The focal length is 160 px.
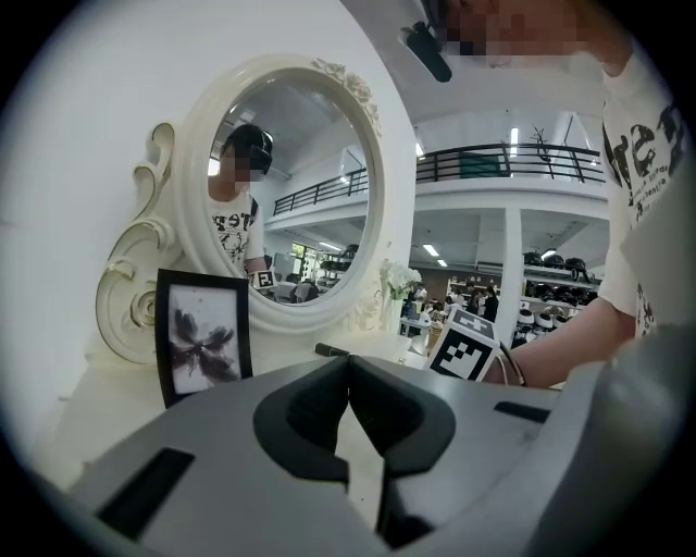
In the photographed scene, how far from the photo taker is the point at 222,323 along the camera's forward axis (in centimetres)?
17.2

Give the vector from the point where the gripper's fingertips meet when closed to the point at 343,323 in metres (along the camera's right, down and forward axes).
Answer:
(-0.021, 0.072, 0.324)

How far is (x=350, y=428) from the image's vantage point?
234mm

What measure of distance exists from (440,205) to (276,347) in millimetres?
2996

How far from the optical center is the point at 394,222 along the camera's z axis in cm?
60.5

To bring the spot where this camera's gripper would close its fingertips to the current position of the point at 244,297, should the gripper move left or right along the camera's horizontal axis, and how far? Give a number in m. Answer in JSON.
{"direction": "left", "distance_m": 0.148}

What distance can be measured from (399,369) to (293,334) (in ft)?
0.859

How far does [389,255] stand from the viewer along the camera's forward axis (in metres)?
0.592

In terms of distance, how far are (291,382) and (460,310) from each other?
0.216m

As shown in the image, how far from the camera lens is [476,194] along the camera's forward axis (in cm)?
196.6

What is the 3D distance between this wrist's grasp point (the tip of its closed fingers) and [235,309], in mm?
174

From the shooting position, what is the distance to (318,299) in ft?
1.306

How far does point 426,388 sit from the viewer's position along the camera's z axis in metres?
0.061

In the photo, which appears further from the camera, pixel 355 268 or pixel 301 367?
pixel 355 268

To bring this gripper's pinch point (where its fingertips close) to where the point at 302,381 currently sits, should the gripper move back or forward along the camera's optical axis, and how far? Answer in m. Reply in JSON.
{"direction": "back", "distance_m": 0.040}

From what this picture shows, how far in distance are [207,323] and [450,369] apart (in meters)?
0.282

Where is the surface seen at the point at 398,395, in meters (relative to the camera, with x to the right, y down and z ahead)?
(0.023, 0.053, 0.063)

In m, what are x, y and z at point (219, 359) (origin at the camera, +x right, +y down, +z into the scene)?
(-0.156, 0.100, 0.157)

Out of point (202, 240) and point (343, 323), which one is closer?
point (202, 240)

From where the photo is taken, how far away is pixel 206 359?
0.145 metres

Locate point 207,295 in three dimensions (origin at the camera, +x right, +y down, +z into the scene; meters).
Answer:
(-0.171, 0.022, 0.163)

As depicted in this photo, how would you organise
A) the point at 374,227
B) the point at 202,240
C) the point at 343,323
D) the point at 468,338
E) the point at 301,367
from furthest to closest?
1. the point at 374,227
2. the point at 343,323
3. the point at 202,240
4. the point at 468,338
5. the point at 301,367

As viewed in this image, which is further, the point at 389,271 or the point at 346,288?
the point at 389,271

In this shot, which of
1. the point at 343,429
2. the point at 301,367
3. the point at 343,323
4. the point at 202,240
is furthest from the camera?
the point at 343,323

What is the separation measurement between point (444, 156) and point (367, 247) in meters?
3.518

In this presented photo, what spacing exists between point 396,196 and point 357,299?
452 millimetres

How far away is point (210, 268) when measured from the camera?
179 mm
